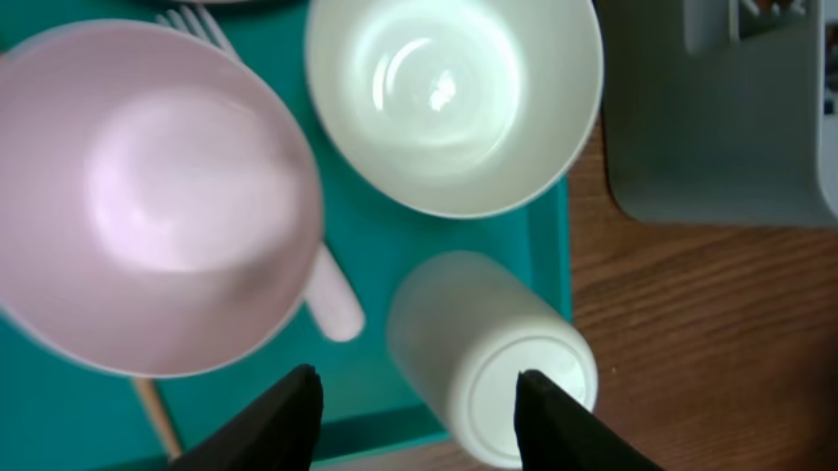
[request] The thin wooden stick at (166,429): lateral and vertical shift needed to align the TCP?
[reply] Left: 4.7 inches / down: 3.8 inches
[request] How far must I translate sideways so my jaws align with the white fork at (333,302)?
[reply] Left: 1.6 inches
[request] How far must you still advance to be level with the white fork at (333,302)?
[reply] 3.9 inches
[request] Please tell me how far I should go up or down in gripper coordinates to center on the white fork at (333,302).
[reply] Down: 1.8 inches
